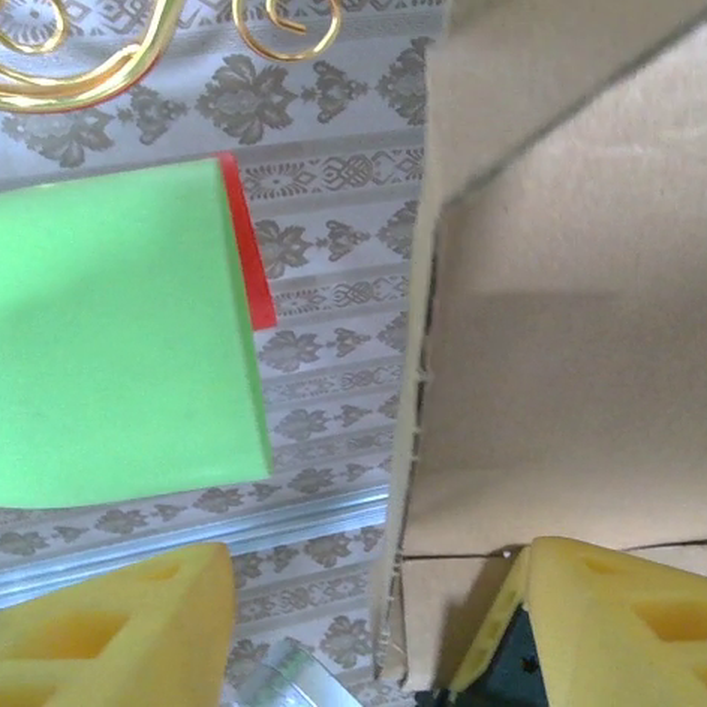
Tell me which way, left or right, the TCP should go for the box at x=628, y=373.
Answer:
That's right.
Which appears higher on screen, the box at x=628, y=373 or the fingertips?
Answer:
The box at x=628, y=373 is higher in the 2D image.
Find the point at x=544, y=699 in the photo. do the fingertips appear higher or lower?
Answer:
In the photo, the fingertips appear higher than the point at x=544, y=699.
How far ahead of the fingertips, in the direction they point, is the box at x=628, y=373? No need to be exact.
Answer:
0.05 m more.
